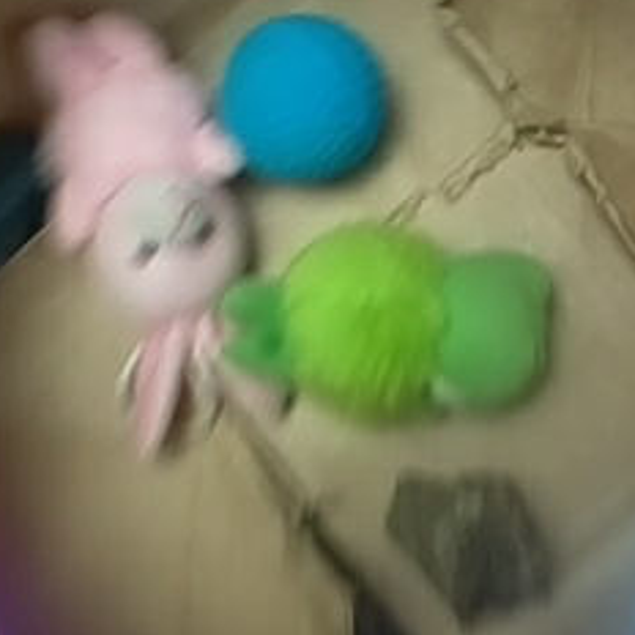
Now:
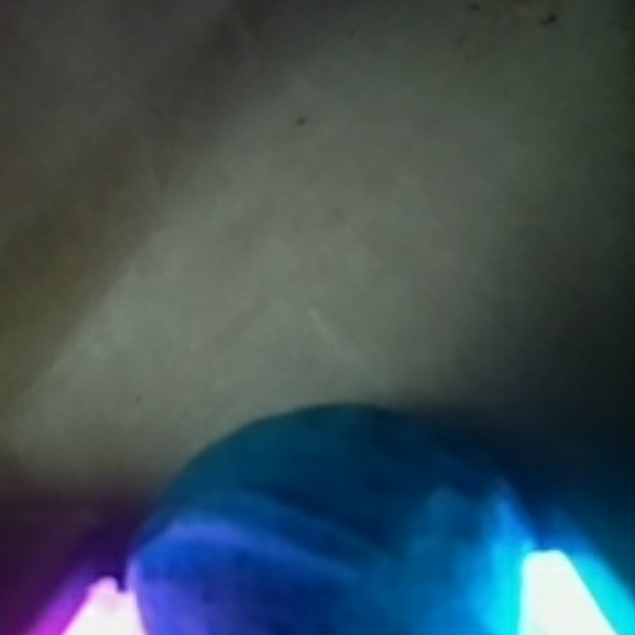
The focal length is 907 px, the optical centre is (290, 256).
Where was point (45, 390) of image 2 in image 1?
[226, 19]
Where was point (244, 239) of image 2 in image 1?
out of view
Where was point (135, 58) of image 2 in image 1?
out of view
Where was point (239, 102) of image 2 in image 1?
out of view
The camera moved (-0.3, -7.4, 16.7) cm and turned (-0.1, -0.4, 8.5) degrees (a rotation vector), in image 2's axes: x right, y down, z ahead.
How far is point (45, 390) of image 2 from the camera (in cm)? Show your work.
Match in image 1: (226, 19)
Lens distortion: small
With the camera's turn undone = (226, 19) rotated by (0.1, 0.4, -8.5) degrees = (198, 29)
Disparity in y = 29 - 390 = -361 px
Pixels from centre = 29 - 256 = -227 px
Depth = (focal length * move down - pixels from centre * move ahead) / disparity = (907 * (-7.4) - (-227) * 16.7) / (-361) = (-6711.8 - (-3790.9)) / (-361) = -2920.9 / (-361) = 8.1 cm
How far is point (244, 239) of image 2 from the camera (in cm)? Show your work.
Match in image 1: out of view, so can't triangulate
Depth by eye ~ 7.9 cm
